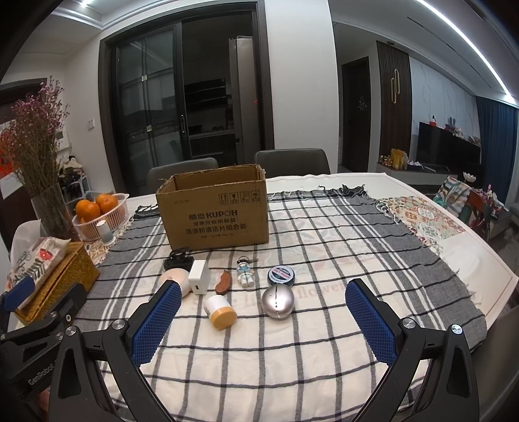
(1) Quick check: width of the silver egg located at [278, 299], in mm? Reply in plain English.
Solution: Approximately 50 millimetres.
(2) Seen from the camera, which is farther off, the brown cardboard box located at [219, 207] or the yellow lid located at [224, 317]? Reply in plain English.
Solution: The brown cardboard box, I'd say.
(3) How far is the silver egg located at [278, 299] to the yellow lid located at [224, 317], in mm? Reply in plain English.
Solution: Close to 86 millimetres.
